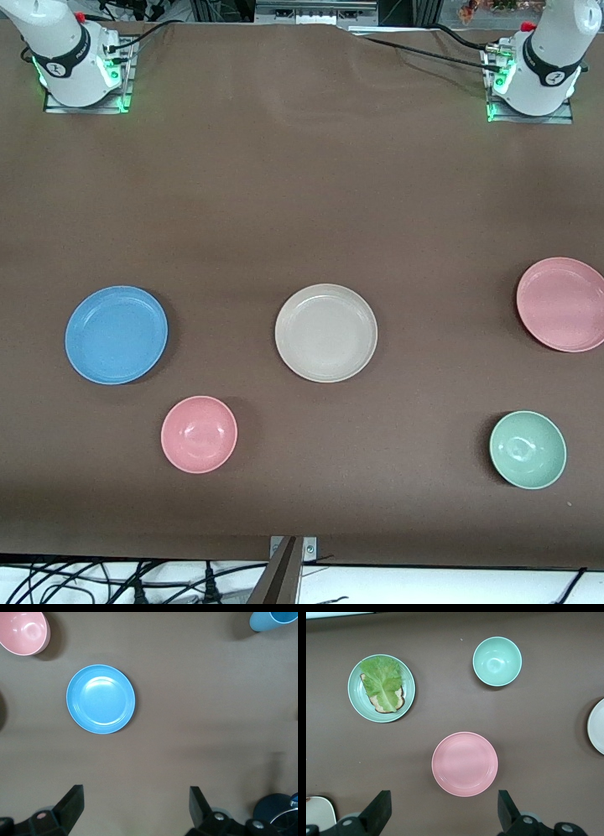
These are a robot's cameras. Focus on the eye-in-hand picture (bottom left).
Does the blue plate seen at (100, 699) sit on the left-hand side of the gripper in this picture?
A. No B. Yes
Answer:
B.
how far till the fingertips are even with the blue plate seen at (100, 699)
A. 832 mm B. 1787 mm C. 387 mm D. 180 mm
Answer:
C.
